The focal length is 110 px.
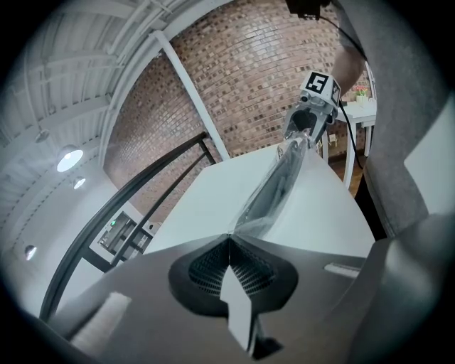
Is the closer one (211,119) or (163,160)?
(163,160)

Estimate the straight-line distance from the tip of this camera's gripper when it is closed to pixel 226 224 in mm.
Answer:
164

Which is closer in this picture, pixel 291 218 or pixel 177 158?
pixel 291 218

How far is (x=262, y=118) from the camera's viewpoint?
1114 millimetres

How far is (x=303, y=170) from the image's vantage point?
10.97 inches

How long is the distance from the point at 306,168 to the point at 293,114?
0.522ft

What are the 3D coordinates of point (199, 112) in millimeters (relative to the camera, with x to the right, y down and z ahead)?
(-312, -800, 1096)

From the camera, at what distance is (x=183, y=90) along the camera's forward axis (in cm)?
108.1

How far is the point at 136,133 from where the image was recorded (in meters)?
1.673

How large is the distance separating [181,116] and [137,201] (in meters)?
4.284

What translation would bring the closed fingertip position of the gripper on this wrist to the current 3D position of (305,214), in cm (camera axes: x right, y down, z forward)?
(15.1, 1.4, 7.2)

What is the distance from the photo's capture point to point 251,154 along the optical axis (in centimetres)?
54.5

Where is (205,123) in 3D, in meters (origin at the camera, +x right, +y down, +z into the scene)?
(-0.252, -0.685, 1.170)

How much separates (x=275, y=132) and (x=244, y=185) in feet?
3.753

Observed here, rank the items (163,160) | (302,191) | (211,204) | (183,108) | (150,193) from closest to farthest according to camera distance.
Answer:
(302,191) → (211,204) → (163,160) → (183,108) → (150,193)

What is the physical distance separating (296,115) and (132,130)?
2721mm

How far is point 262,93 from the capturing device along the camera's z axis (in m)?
0.948

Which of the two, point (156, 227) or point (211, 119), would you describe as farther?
point (156, 227)

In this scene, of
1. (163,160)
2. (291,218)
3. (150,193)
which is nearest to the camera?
(291,218)

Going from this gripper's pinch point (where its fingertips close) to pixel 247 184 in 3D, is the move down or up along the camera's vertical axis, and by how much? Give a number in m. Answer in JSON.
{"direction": "up", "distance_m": 0.044}

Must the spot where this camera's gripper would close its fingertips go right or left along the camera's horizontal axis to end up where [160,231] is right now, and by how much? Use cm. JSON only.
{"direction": "left", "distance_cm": 27.3}

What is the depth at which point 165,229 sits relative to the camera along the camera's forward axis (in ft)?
1.199

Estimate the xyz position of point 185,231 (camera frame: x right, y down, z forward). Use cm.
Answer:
(-13.0, 15.8, 31.0)

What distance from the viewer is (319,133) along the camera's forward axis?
19.3 cm

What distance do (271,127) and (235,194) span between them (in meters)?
1.179

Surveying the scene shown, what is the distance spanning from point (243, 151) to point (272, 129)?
46.8 centimetres

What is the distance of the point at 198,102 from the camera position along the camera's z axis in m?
1.031
